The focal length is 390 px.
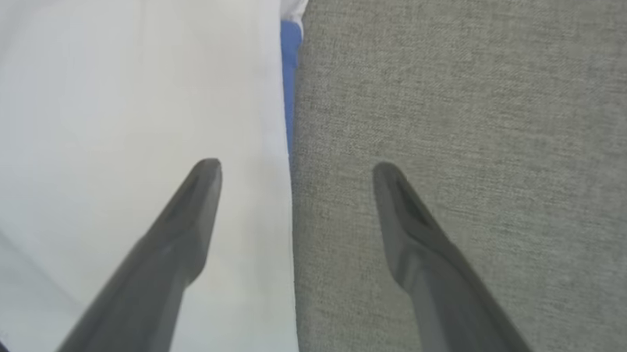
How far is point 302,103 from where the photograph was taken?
0.482ft

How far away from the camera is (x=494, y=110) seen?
0.449 ft

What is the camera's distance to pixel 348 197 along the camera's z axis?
0.151m

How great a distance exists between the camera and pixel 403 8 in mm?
138

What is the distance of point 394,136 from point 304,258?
0.200 ft

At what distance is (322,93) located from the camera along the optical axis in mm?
145

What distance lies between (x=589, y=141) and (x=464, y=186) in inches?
1.66

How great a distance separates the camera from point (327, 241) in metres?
0.157

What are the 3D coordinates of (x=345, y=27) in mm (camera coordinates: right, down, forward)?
(13, -56, 142)

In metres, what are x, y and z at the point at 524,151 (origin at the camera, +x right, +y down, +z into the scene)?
(0.072, -0.009, 0.137)

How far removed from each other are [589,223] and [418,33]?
86mm

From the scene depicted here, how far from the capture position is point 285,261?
5.82 inches

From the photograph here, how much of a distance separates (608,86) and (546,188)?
0.128ft

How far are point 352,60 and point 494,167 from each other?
63 mm

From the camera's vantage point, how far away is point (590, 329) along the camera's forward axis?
0.474ft

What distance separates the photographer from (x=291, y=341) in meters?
0.158

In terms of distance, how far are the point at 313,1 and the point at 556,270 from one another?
131 mm

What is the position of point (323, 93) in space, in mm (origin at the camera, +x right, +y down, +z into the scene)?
(4, -31, 145)
